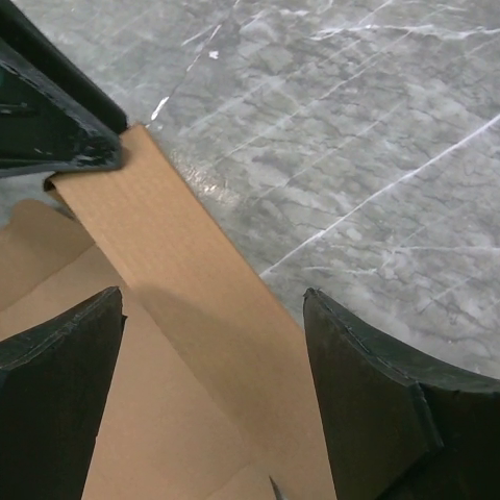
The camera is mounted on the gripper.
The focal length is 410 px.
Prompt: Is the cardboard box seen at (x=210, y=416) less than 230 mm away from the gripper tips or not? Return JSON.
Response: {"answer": true}

